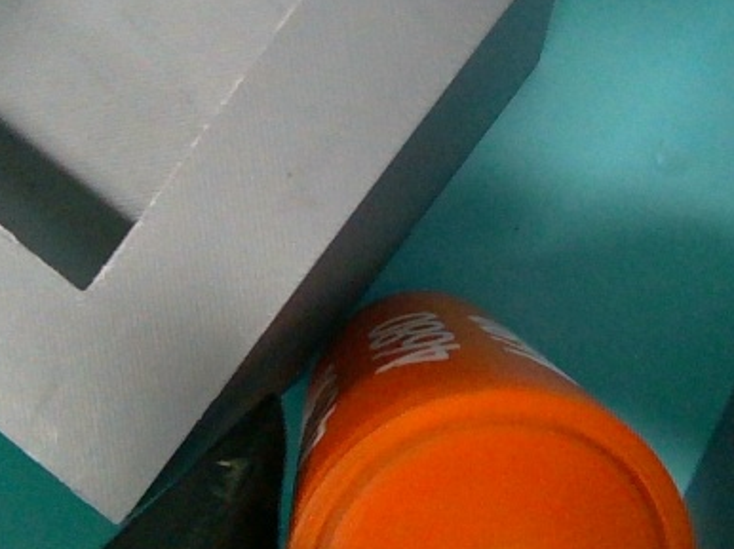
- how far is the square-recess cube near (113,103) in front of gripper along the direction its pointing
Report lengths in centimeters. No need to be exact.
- ~2 cm.
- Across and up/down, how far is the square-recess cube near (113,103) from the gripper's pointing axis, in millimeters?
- 50 mm to the left, then 36 mm up.
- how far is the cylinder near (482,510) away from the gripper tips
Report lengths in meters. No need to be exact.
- ~0.03 m.
